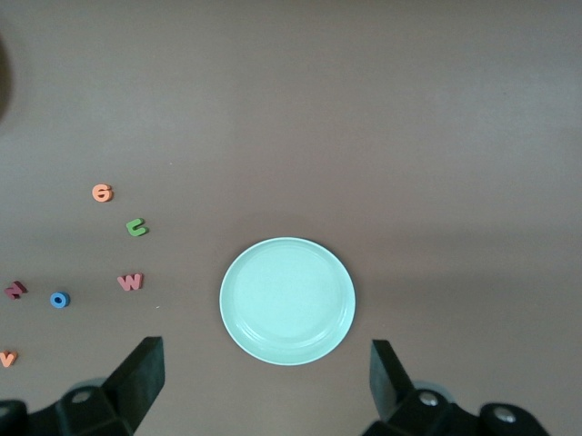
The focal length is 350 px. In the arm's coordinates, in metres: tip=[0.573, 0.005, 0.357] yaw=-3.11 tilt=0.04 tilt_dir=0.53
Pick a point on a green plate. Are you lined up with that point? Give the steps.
Green plate: at (286, 302)
Going straight down, the gripper lands at: (292, 227)
Gap right in the image ≈ -0.011 m
Gap up in the image ≈ -0.115 m
Image right, in the arm's axes = (cos(yaw), sin(yaw)) = (cos(-3.11), sin(-3.11)) = (-1.000, -0.032)
Image up, in the arm's axes = (-sin(yaw), cos(yaw)) = (0.032, -1.000)
Move = gap right * image right + gap up * image up = -0.011 * (-1.000, -0.032) + (-0.115) * (0.032, -1.000) = (0.007, 0.115) m
Target = tip + move = (0.573, 0.005) + (0.007, 0.115) = (0.580, 0.120) m
Distance to move = sqrt(0.007^2 + 0.115^2) = 0.115 m
Lined up (within 0.02 m)? 0.115 >= 0.02, so no
